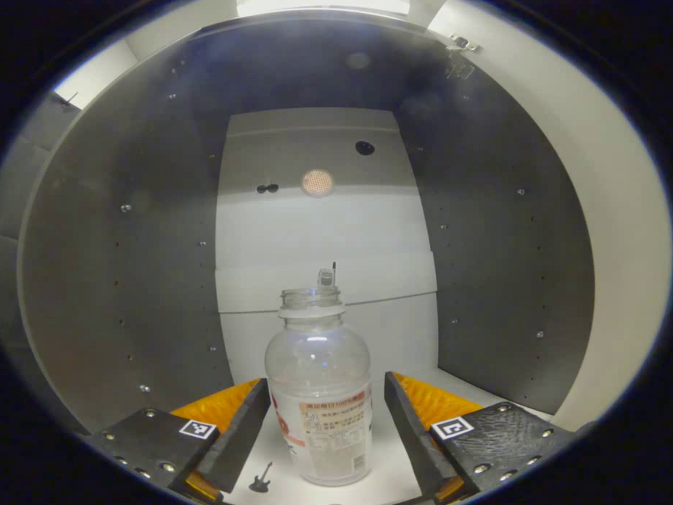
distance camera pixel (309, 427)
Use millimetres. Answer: 101 millimetres.
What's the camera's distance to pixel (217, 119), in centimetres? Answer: 33.0 centimetres.
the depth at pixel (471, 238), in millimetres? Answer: 288 millimetres.
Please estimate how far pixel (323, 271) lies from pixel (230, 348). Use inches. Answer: 8.6 inches.
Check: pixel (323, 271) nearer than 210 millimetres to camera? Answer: No.
